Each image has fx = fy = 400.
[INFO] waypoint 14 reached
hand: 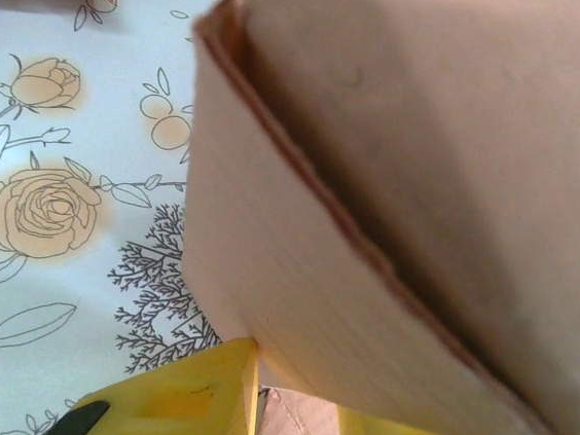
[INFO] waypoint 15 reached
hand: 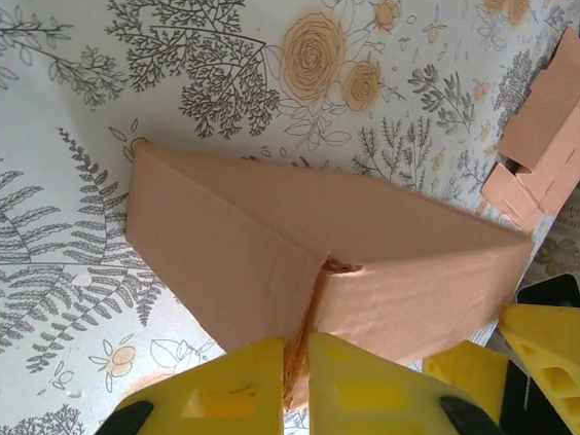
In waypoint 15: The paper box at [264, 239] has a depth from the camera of 105 mm.
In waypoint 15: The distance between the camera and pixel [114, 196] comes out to 153 mm.
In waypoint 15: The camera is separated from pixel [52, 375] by 167 mm.
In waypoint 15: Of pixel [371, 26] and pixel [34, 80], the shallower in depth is pixel [34, 80].
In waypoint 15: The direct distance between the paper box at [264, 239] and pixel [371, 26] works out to 152 mm.
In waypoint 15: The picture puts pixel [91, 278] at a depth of 160 mm.
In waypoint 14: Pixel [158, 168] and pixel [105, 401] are 75 mm apart.
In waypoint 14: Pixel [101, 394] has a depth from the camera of 67 mm.
